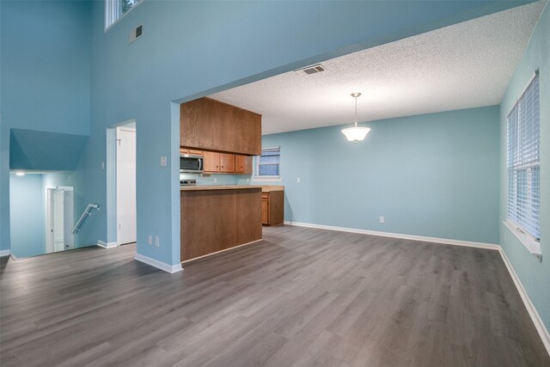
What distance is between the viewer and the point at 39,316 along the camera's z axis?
2.23 meters

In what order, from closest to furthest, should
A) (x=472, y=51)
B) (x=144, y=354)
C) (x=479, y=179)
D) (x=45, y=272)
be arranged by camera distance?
(x=144, y=354), (x=472, y=51), (x=45, y=272), (x=479, y=179)

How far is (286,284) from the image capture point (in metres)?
2.93

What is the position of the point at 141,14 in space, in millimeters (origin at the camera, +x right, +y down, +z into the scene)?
(-1941, -2459, 3848)

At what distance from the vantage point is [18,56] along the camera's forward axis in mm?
4184

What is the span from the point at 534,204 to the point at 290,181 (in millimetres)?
4863

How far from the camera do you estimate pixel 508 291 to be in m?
2.75

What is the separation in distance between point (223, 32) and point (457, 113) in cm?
428

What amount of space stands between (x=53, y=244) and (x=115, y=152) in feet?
14.3

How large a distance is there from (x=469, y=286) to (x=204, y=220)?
11.2 ft

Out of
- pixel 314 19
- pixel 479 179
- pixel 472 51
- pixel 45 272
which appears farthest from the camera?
pixel 479 179

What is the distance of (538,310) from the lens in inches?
83.1

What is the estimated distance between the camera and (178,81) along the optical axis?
125 inches

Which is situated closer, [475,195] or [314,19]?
[314,19]

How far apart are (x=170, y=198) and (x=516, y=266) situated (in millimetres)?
4114

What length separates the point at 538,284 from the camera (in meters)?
2.12

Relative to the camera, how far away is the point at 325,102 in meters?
4.32

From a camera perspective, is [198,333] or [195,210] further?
[195,210]

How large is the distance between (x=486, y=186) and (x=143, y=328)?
209 inches

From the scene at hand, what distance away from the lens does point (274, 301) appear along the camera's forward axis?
2.51 meters

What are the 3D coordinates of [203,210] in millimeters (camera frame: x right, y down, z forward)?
(-1070, 397, 3951)

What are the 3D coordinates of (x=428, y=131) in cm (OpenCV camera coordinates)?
(289, -99, 499)

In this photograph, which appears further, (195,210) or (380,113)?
(380,113)
